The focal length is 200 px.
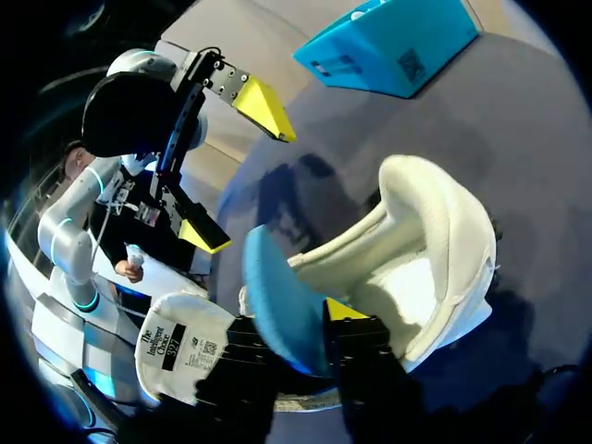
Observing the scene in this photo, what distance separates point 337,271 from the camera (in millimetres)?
123

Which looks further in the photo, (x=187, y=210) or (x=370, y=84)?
(x=370, y=84)

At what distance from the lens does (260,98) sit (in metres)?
0.079

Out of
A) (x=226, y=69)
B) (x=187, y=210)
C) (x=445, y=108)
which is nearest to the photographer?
(x=226, y=69)

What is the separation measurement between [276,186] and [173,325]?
355 mm

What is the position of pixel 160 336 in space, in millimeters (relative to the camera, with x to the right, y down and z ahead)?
(-91, 66, 79)

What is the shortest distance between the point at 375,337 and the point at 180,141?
0.192 m

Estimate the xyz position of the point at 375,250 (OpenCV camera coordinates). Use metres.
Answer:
(0.039, 0.013, 0.111)

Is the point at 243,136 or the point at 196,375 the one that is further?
the point at 243,136

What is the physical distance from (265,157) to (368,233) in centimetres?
53.4

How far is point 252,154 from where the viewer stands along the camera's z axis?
0.700 meters

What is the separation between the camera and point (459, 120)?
14.5 cm

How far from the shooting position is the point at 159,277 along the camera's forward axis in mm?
2058

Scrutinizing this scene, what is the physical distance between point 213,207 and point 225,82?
7.221 feet

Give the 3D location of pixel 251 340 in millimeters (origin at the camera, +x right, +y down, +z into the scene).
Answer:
(-25, 48, 70)

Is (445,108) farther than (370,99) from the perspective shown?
No

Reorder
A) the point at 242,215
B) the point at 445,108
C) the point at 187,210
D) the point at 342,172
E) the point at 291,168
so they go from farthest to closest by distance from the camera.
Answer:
the point at 242,215 → the point at 291,168 → the point at 342,172 → the point at 445,108 → the point at 187,210

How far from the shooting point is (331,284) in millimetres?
131

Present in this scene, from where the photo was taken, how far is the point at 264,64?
3.458ft

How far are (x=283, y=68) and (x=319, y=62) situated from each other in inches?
47.31

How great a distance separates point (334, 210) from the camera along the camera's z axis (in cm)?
24.6

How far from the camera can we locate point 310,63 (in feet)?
1.163

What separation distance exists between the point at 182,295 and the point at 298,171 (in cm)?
31.1
